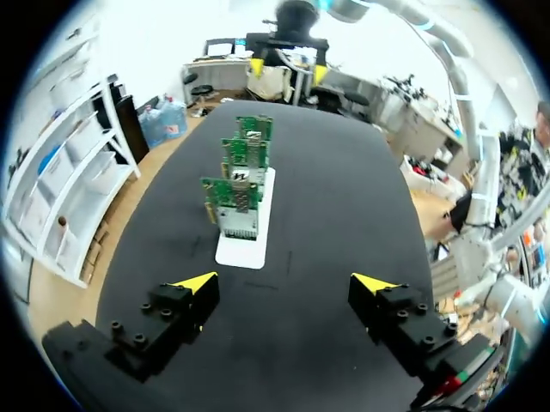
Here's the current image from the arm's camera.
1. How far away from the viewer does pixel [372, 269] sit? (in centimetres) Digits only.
29.7
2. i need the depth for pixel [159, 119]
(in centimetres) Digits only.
141.2
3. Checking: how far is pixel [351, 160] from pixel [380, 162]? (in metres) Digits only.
0.114
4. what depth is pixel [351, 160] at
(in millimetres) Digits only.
473
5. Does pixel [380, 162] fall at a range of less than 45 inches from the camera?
Yes.
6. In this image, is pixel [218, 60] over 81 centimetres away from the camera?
Yes.
